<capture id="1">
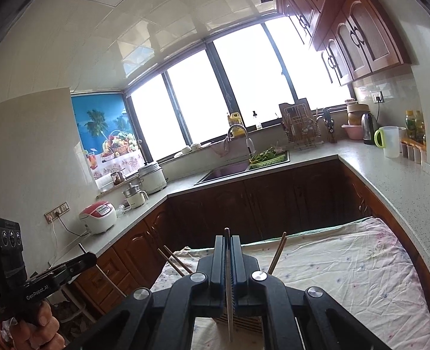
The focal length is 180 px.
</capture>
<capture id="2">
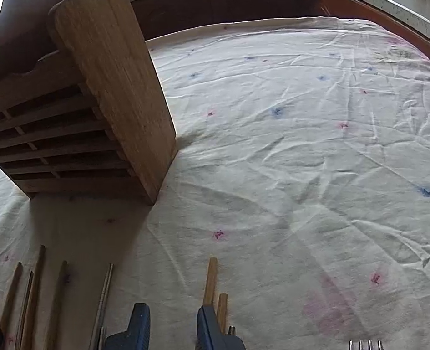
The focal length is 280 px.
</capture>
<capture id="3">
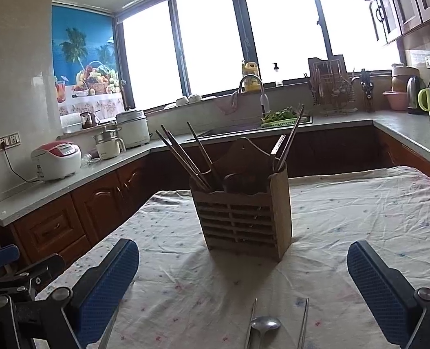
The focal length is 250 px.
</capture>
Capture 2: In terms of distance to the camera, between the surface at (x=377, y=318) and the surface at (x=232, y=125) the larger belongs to the surface at (x=232, y=125).
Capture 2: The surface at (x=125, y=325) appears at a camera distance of 0.128 m.
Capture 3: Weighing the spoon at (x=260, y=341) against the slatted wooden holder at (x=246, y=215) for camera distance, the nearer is the spoon.
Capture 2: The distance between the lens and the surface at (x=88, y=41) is 0.117 m.
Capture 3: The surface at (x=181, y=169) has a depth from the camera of 1.657 m.
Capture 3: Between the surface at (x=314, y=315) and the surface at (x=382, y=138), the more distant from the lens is the surface at (x=382, y=138).
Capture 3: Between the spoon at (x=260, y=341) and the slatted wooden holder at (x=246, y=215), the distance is 0.189 m.
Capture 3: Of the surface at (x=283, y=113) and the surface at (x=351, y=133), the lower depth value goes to the surface at (x=351, y=133).
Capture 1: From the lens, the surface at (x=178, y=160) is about 2.160 m away.
